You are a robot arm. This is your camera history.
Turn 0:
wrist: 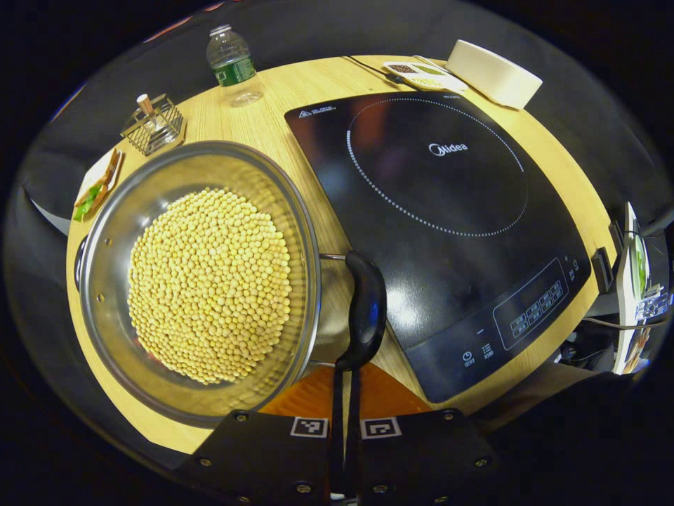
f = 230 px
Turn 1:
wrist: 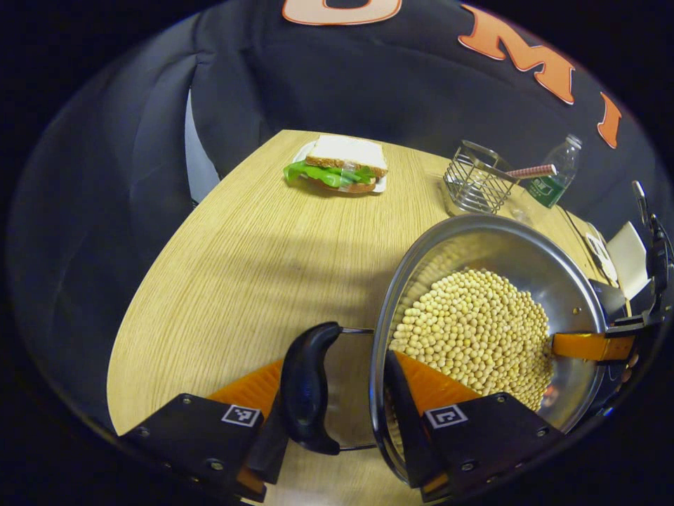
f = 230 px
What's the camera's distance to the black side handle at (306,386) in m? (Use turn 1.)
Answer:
Approx. 0.090 meters.
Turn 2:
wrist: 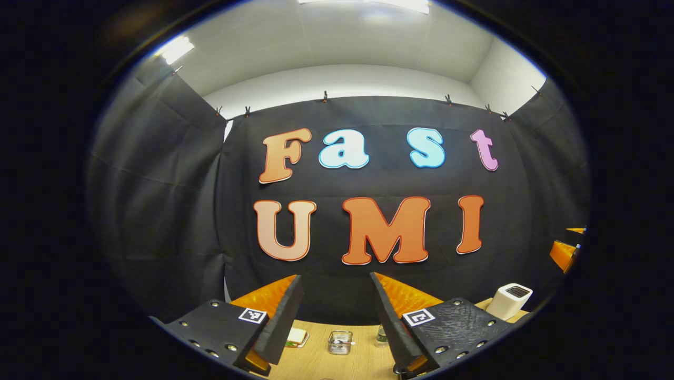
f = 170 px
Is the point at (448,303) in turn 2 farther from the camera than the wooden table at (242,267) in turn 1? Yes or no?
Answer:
No.
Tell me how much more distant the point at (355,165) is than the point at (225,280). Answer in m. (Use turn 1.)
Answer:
Approx. 0.074 meters.
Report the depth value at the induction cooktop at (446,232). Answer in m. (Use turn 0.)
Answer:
Approx. 0.159 meters.
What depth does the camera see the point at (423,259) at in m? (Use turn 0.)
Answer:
Approx. 0.155 meters.
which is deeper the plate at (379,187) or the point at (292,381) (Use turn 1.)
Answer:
The plate at (379,187).
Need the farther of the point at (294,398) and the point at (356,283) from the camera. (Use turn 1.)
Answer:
The point at (356,283).
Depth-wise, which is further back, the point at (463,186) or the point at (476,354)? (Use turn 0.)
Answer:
The point at (463,186).
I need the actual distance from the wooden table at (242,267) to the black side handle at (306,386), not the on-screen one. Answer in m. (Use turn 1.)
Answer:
Approx. 0.147 meters.
